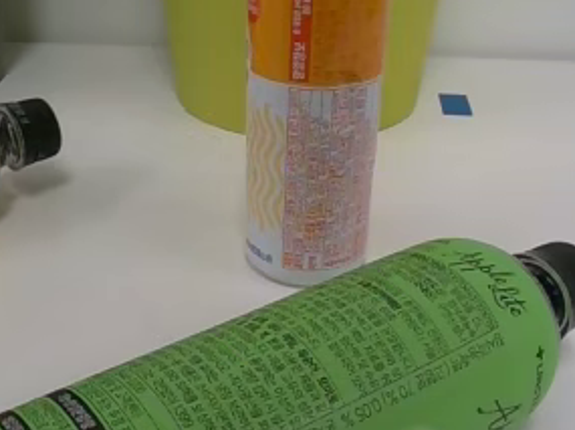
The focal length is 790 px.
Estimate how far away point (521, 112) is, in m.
0.51
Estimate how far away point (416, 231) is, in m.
0.37
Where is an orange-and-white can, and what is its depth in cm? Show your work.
Location: (319, 19)
Edges: (249, 105), (378, 106)
Apparent span = sqrt((378 - 249)^2 + (106 - 105)^2) = 129 px
True span ≈ 4.8 cm
Depth = focal length * true span / apparent span = 790 * 4.8 / 129 = 29.4 cm
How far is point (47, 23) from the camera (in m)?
0.61
